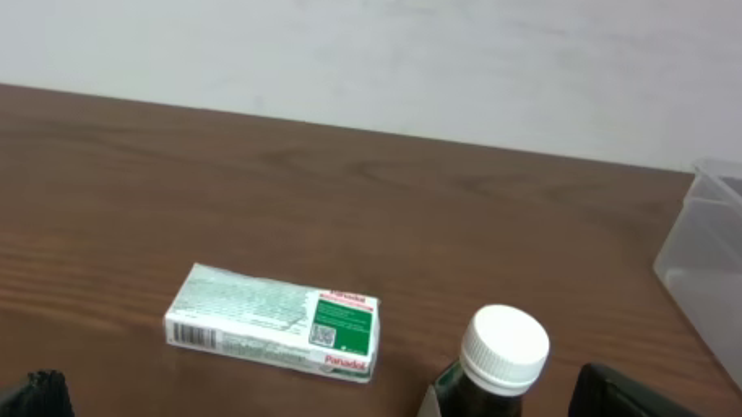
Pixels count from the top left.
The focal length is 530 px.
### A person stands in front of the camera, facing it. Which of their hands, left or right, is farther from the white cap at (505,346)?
right

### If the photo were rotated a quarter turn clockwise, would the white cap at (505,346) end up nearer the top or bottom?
bottom

